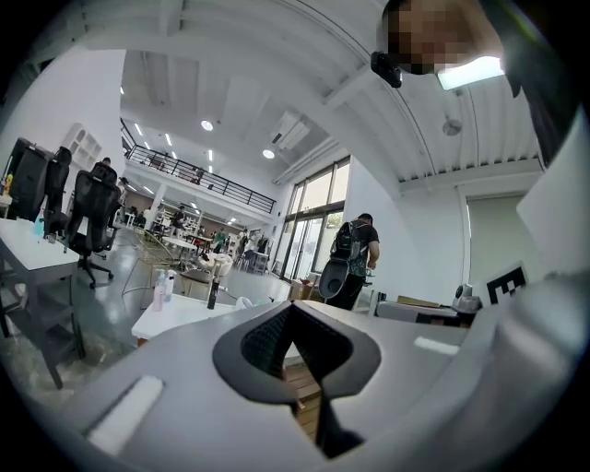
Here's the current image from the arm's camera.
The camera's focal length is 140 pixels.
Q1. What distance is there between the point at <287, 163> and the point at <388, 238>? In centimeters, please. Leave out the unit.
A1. 582.8

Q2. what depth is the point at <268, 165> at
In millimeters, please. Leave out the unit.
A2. 6723

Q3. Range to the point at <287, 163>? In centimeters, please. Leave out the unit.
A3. 640.5

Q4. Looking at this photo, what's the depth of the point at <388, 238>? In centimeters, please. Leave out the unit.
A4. 209.9

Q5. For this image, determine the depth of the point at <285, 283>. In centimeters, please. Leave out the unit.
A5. 444.1

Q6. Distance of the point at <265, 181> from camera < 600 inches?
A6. yes

